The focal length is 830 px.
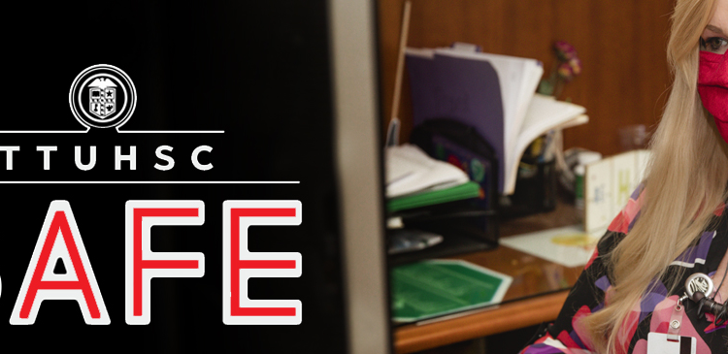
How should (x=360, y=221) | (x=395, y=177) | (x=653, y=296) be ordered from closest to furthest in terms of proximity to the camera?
(x=360, y=221) < (x=653, y=296) < (x=395, y=177)

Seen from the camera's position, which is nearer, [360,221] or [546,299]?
[360,221]

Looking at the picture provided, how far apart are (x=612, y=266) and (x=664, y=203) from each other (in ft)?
0.37

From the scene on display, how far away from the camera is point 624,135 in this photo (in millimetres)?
2358

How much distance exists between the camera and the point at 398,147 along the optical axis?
1921mm

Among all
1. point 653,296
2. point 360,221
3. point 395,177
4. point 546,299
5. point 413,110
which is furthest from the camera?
point 413,110

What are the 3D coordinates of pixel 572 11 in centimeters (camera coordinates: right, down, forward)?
(56, -44, 222)

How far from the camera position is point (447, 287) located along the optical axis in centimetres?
149

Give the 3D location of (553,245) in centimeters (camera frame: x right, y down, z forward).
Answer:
(40, 14, 172)

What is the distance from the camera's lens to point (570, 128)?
225 cm

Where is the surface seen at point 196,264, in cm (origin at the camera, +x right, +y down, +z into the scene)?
(-6, 3, 31)

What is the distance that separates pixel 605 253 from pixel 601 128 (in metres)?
1.24

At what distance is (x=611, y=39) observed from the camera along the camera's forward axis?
2.30 metres

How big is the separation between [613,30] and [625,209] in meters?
1.24

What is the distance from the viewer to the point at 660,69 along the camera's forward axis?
7.85 feet

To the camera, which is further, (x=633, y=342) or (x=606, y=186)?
(x=606, y=186)

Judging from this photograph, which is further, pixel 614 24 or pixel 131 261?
pixel 614 24

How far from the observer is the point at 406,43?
2.02 m

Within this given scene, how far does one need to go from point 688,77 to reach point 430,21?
105 centimetres

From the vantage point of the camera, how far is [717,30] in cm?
98

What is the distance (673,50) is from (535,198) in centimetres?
90

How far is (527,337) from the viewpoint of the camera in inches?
66.2

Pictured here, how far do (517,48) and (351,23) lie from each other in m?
1.92
